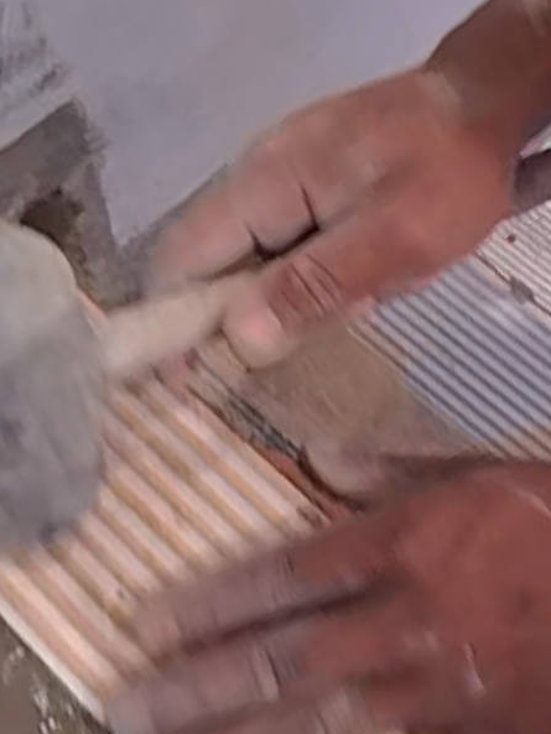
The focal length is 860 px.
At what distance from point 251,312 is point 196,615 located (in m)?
0.10

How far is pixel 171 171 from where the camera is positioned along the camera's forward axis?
442 millimetres

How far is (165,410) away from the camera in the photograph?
1.057 ft

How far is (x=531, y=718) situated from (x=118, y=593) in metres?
0.14

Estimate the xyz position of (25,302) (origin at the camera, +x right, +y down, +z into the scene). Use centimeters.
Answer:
(-6.1, -1.6, 21.4)

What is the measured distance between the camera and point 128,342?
26.1 centimetres

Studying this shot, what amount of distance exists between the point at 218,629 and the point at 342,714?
0.05m

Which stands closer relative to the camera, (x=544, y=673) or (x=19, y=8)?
(x=544, y=673)

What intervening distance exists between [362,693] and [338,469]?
83 millimetres

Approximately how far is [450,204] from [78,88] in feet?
0.56

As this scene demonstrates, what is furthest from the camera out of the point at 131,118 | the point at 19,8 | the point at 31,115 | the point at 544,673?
the point at 131,118

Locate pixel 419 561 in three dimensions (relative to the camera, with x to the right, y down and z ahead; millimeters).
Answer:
(43, 58, 258)

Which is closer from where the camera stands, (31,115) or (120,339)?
(120,339)

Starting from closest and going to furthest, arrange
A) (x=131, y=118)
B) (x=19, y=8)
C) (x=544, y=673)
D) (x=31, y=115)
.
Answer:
1. (x=544, y=673)
2. (x=19, y=8)
3. (x=31, y=115)
4. (x=131, y=118)

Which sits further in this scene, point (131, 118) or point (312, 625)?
point (131, 118)

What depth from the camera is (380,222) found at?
0.26 metres

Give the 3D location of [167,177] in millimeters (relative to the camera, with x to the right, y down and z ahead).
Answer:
(-55, -98, 444)

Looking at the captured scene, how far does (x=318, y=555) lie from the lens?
273 millimetres

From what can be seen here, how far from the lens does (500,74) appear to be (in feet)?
0.90

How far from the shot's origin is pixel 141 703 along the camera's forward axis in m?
0.27

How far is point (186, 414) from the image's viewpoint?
0.32 metres

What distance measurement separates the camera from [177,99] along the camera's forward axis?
0.40 meters
